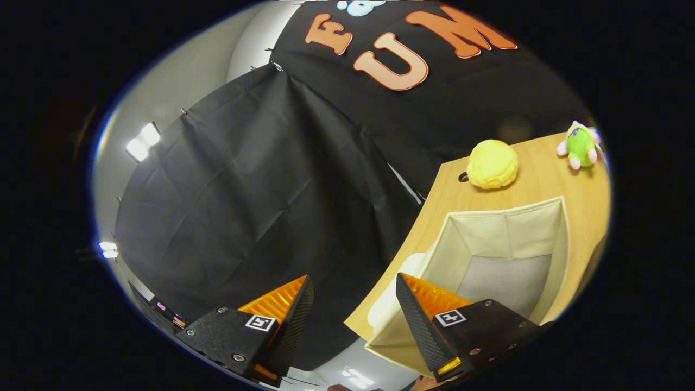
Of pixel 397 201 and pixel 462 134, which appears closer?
pixel 462 134

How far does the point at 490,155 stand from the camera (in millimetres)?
353

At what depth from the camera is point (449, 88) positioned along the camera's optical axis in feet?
1.512

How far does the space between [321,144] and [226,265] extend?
85.3 centimetres

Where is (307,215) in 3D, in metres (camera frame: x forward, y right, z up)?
(0.792, -0.205, -0.066)

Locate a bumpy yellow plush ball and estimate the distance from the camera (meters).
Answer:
(492, 164), 0.338 meters

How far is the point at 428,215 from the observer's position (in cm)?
58.3

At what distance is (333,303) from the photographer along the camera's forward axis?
767 mm

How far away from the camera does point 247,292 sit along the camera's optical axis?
65.9 centimetres

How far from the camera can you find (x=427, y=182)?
3.092ft

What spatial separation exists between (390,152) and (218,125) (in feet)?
3.346

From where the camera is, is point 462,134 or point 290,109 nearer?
point 462,134

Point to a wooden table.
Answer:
(543, 190)

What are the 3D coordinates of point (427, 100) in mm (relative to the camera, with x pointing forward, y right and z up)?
(573, 307, 482)

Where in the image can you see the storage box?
(559, 239)

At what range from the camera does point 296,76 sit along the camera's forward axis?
794mm

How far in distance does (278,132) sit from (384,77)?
0.594 metres

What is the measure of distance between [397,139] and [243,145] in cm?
79.5

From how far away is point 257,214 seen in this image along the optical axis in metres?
0.740

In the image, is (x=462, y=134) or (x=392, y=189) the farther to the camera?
(x=392, y=189)
